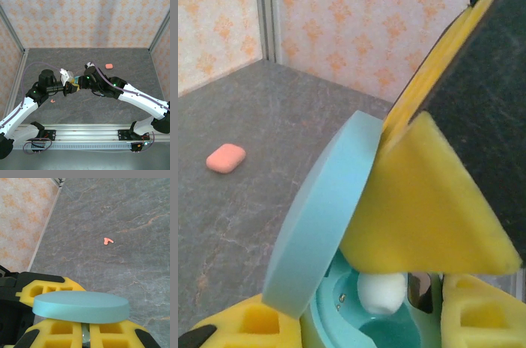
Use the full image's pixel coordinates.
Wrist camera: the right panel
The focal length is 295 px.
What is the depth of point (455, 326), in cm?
6.0
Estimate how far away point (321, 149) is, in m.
0.557
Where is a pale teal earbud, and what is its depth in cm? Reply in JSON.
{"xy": [383, 292], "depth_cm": 7.0}
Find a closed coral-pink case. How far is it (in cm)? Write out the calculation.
Position in the image: (226, 158)
Opposite edges: (212, 170), (240, 146)
Apparent span = √((240 - 212)² + (170 - 146)²) = 37 px
True span ≈ 6.0 cm
Depth = focal length × true span / apparent span = 295 × 6.0 / 37 = 47.8 cm
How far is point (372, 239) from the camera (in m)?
0.066
